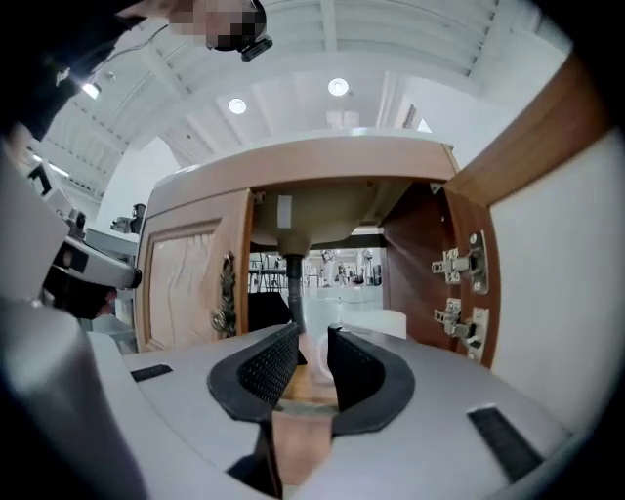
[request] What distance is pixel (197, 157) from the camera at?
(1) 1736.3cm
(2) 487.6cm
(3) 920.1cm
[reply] (2) 487.6cm
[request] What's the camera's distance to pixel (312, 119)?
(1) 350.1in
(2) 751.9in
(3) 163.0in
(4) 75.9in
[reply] (3) 163.0in
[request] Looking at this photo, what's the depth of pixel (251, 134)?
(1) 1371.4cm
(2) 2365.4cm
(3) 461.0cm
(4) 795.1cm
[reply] (3) 461.0cm
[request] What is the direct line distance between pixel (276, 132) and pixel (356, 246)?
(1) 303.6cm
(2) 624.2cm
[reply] (2) 624.2cm
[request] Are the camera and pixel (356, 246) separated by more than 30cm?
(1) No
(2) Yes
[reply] (2) Yes
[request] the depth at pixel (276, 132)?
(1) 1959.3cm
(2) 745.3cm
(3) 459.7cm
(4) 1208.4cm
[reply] (3) 459.7cm
